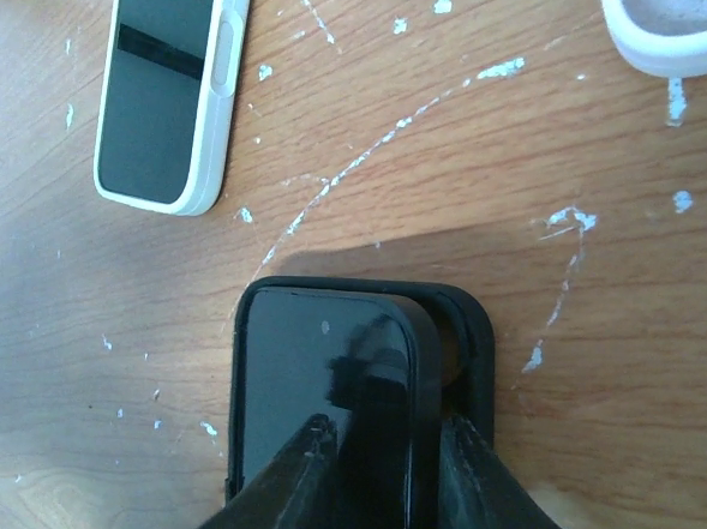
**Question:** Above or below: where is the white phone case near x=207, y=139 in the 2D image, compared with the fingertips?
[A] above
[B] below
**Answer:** A

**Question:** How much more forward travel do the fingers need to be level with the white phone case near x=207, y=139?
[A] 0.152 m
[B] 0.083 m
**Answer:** B

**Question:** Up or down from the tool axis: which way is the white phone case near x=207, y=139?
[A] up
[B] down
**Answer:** A

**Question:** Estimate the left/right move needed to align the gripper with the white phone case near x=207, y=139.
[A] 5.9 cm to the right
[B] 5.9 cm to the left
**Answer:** B

